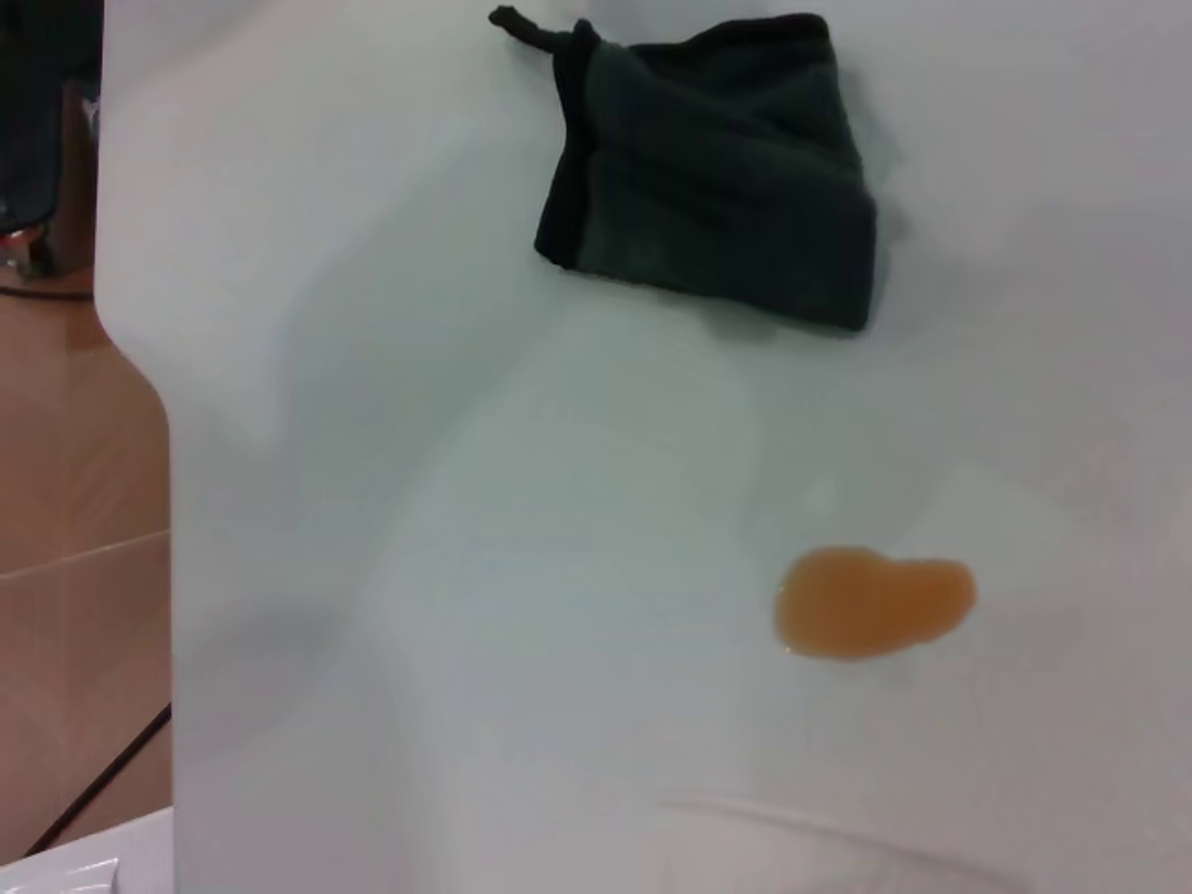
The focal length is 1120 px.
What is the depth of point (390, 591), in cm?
30.8
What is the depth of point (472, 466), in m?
0.324
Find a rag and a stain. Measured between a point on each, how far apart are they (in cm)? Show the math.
Rag: at (717, 168), depth: about 33.5 cm
Stain: at (876, 600), depth: about 29.2 cm
Gap across the image: about 12.8 cm
Depth gap = 33.5 - 29.2 = 4.3 cm
Distance = sqrt(gap across the image^2 + depth gap^2) = sqrt(12.8^2 + 4.3^2) = 13.5 cm
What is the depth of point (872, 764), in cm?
27.3
